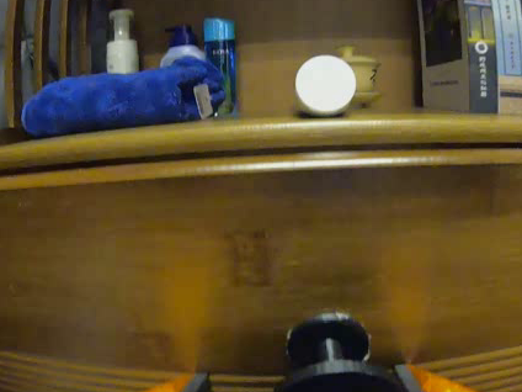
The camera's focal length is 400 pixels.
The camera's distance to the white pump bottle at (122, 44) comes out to 526 mm.
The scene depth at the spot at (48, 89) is 363 mm.
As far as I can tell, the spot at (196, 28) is 576 mm from the camera.
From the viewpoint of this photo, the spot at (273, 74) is 587 mm away.
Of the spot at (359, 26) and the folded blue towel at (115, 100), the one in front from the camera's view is the folded blue towel at (115, 100).
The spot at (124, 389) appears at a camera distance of 166 mm.
